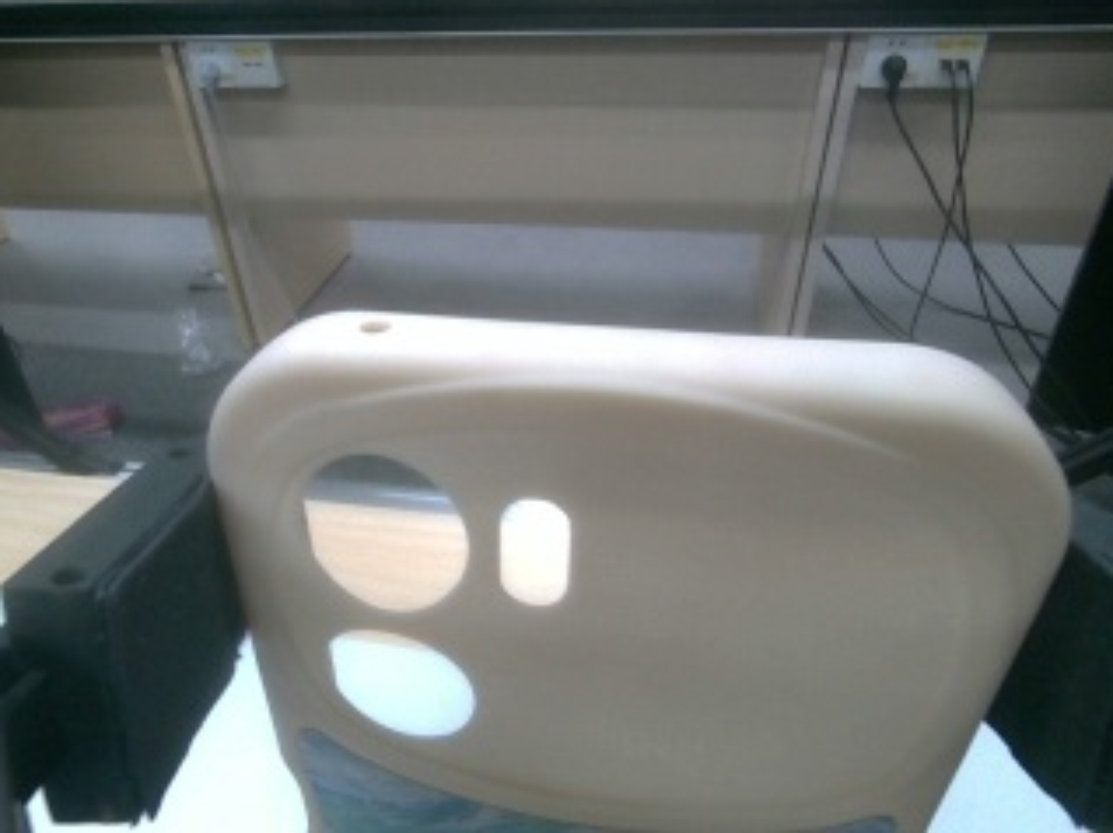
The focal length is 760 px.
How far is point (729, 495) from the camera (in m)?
0.069
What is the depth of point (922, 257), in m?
1.502
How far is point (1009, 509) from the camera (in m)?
0.066
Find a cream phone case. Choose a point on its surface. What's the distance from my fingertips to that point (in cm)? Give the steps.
Where the fingertips would meet: pixel (564, 458), depth ≈ 11.2 cm
Cream phone case: pixel (638, 572), depth ≈ 7.4 cm
Ahead = object depth − fingertip depth = 7.4 − 11.2 = -3.8 cm
Right of the fingertips ≈ 0.4 cm
Down from the fingertips ≈ 0.9 cm
Distance = √(ahead² + right² + down²) = √((-3.8)² + 0.4² + 0.9²) = 3.9 cm
